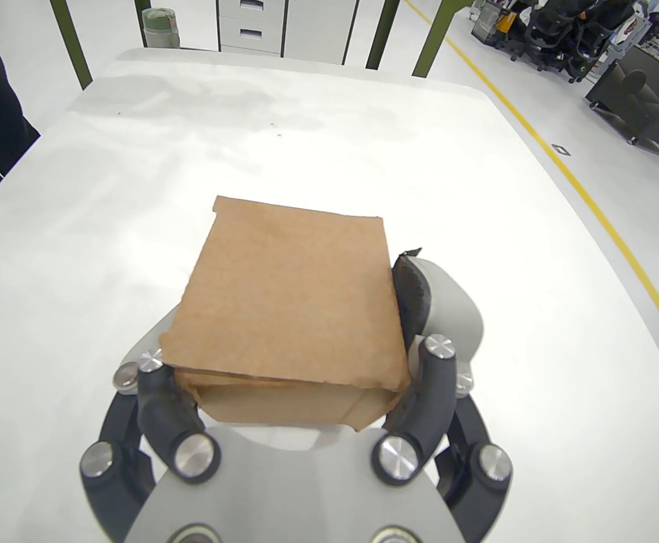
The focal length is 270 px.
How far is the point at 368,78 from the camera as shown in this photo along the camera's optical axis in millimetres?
426

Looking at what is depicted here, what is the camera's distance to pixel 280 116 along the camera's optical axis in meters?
0.321

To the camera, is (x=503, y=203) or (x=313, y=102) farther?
(x=313, y=102)

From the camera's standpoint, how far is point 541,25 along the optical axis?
2840 millimetres

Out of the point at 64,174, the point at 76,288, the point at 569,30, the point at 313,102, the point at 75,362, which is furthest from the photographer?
the point at 569,30

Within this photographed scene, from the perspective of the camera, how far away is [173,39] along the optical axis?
1.983 feet

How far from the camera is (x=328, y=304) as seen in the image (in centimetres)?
9.5

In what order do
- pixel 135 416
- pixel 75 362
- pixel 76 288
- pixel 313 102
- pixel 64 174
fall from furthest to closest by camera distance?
1. pixel 313 102
2. pixel 64 174
3. pixel 76 288
4. pixel 75 362
5. pixel 135 416

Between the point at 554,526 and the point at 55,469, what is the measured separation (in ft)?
0.901

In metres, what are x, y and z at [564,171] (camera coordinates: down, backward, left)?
(-0.656, -1.791, -1.537)

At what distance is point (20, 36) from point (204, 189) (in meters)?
3.063

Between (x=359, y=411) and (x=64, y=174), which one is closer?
(x=359, y=411)

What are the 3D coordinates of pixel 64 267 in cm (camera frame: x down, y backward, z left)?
(-0.3, -17.1, 19.1)

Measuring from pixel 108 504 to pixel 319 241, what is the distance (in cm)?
10.0

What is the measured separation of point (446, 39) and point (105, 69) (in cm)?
396.6

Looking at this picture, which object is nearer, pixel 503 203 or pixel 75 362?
pixel 75 362

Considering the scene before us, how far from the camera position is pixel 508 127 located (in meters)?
0.409

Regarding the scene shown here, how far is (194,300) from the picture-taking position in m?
0.088

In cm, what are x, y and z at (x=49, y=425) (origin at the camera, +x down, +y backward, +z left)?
(8.4, -12.4, 15.2)

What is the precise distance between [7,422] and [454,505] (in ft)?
0.708

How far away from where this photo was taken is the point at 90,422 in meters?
0.129

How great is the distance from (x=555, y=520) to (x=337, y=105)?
1.445 feet

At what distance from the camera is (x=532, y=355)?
20.4 centimetres
